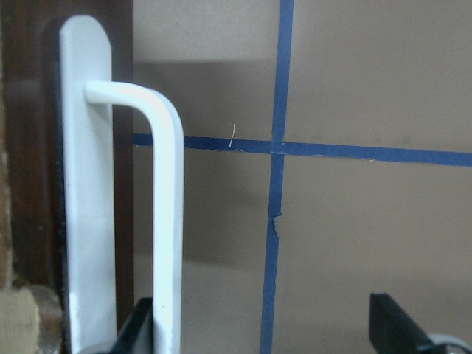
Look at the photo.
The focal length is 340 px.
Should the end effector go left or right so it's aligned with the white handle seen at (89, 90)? Left.
